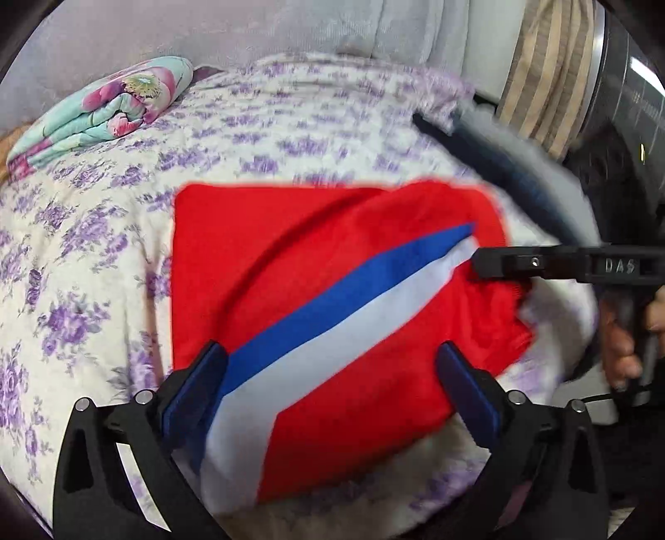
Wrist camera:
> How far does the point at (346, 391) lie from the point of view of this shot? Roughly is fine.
10 cm or so.
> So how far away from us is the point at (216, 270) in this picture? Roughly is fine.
I'd say 13 cm.
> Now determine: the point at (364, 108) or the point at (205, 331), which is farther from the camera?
The point at (364, 108) lies farther out.
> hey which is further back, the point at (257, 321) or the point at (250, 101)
The point at (250, 101), it's more distant.
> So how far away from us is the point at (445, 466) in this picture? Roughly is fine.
The point at (445, 466) sits about 10 cm away.
